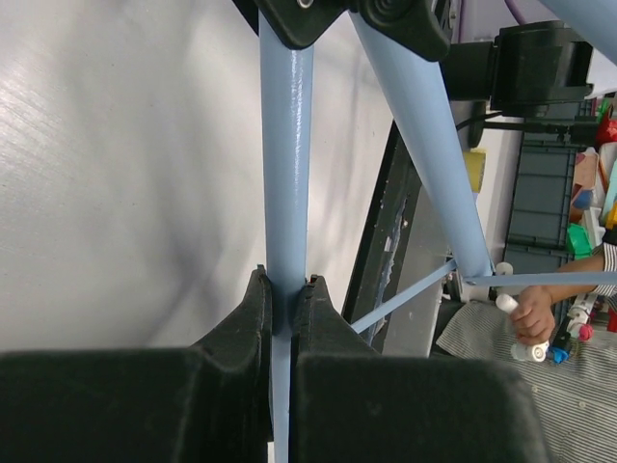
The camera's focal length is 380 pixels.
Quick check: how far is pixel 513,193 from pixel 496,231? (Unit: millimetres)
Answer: about 263 millimeters
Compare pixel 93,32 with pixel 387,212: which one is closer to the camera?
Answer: pixel 93,32
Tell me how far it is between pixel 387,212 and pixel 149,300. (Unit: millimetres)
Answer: about 290 millimeters
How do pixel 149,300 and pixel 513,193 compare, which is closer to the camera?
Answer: pixel 149,300
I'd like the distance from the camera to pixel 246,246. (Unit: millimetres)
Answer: about 175 millimeters
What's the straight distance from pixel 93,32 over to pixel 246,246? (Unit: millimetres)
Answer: about 100 millimeters
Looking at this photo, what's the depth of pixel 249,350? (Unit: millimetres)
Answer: about 75 millimeters
